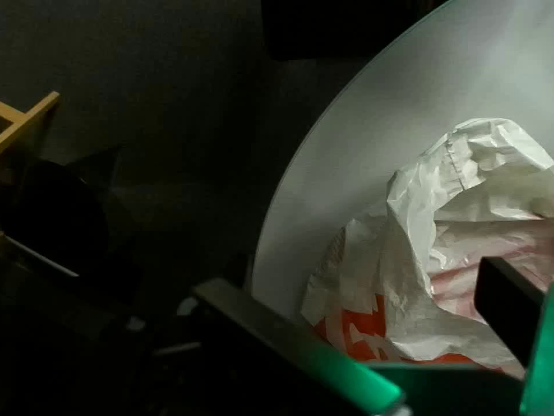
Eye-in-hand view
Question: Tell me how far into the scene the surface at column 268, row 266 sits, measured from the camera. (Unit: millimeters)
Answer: 578 mm

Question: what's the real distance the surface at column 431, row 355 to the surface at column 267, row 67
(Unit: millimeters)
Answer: 1385 mm

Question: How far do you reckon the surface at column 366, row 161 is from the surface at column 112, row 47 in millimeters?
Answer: 1590 mm

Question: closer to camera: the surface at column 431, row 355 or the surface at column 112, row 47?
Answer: The surface at column 431, row 355

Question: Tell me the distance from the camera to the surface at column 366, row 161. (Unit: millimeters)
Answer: 489 mm

